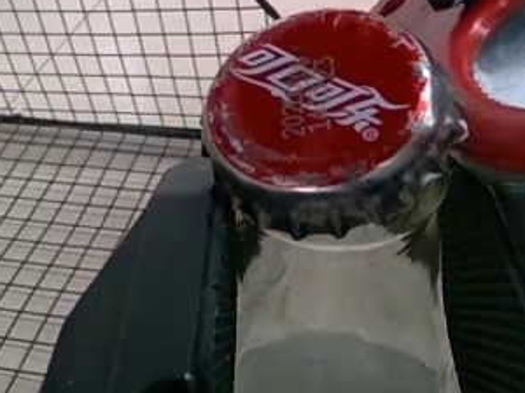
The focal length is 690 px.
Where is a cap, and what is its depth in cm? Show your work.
Location: (331, 123)
Edge pixels: (217, 174), (440, 72)
Span in the image = sqrt((440 - 217)^2 + (174 - 72)^2) = 245 px
Real span: about 2.6 cm
Distance = focal length * real span / span in the image = 690 * 2.6 / 245 = 7.3 cm
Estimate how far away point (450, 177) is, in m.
0.082
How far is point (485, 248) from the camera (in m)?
0.073
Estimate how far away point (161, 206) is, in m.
0.081
